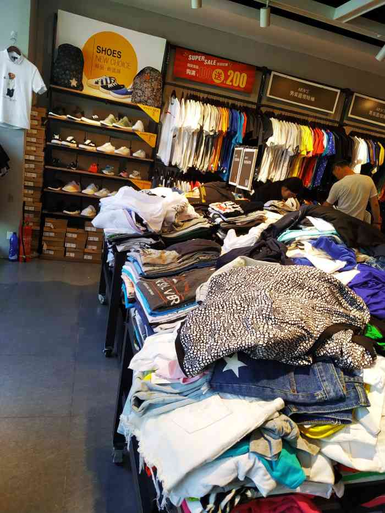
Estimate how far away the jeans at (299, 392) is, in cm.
96.9
